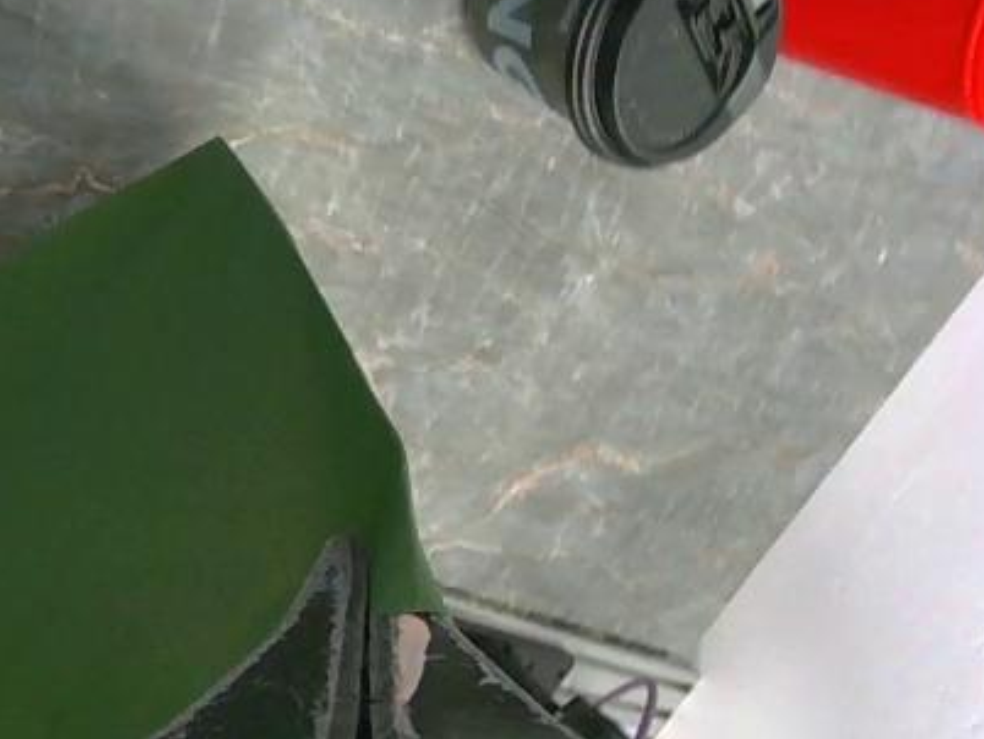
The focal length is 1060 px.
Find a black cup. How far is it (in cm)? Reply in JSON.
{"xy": [620, 8], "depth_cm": 35.0}
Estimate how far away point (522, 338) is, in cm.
56.0
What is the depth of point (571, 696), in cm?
78.9
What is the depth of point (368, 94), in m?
0.43
